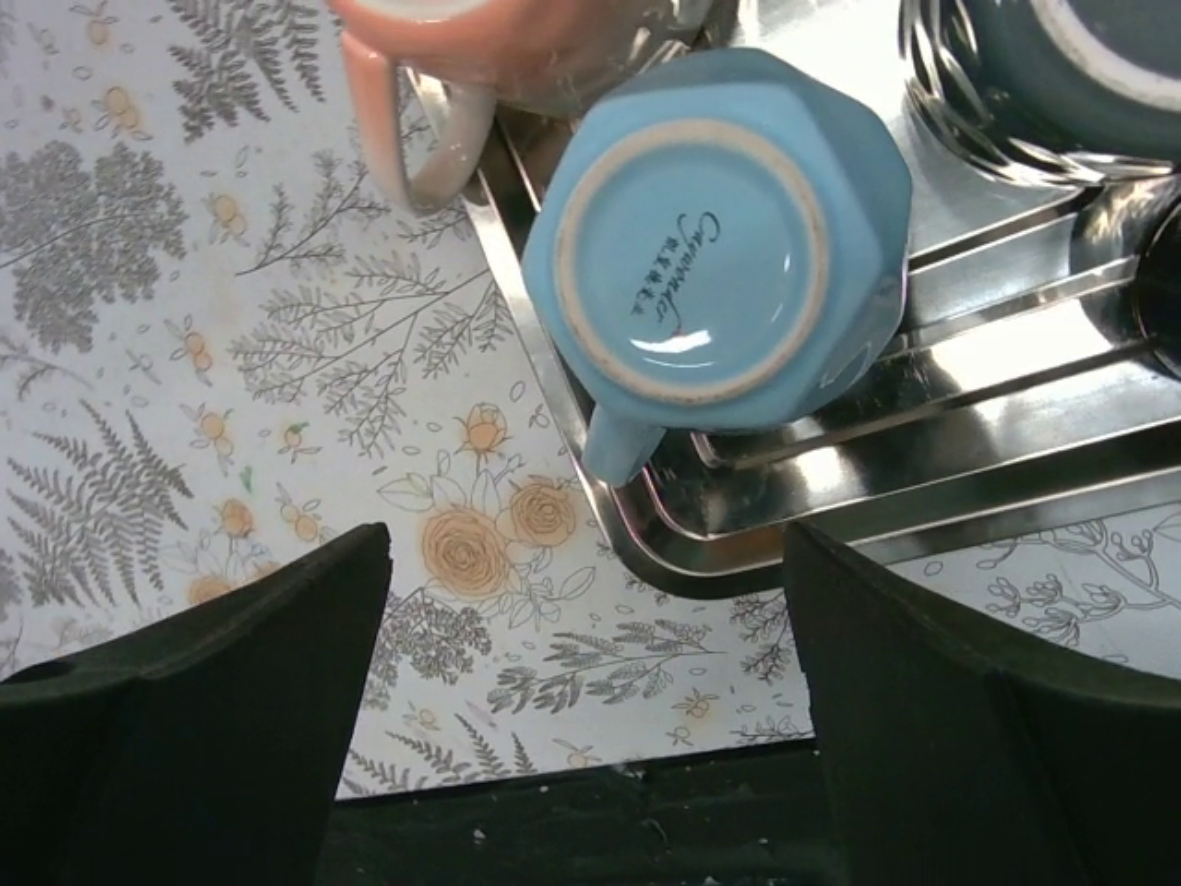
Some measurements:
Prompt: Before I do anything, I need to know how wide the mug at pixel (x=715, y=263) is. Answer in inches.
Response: 2.8 in

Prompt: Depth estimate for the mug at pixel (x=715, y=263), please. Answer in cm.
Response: 12.2 cm

